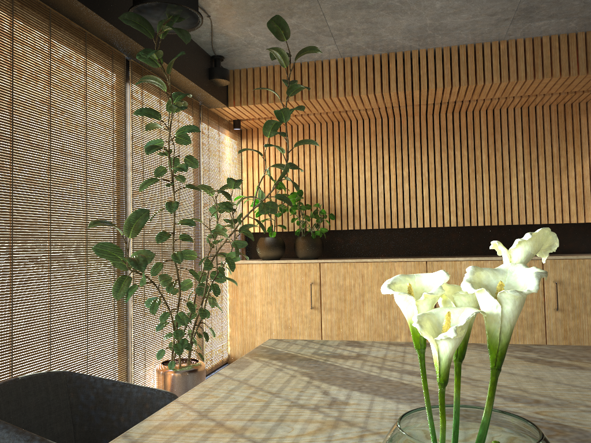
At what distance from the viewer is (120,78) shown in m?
4.20

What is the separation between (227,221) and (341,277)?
1743mm

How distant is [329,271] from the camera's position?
6.09 meters

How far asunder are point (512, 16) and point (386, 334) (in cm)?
353

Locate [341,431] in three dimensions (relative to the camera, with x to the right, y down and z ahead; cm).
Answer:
(13, 59, 144)

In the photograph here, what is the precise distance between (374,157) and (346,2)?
2.59m

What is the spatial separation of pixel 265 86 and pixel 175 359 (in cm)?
310

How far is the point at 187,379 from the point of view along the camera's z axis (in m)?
4.35

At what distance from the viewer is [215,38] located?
5.01 metres

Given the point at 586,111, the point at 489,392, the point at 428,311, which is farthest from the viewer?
the point at 586,111

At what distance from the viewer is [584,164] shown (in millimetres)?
6037

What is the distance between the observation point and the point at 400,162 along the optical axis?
21.4 ft

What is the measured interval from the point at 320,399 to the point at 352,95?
443 centimetres

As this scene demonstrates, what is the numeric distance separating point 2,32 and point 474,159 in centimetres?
534

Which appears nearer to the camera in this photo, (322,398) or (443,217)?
(322,398)

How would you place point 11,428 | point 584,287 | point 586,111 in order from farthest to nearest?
point 586,111 → point 584,287 → point 11,428

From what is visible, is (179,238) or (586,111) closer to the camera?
(179,238)

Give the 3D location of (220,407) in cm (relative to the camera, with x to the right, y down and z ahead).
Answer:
(-25, 61, 168)

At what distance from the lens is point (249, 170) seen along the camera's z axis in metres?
7.01

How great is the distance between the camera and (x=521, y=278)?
78 centimetres

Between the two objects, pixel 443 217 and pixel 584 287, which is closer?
pixel 584 287

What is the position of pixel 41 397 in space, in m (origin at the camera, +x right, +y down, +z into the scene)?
(-1.06, 0.74, 2.14)

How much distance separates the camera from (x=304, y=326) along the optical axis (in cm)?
613
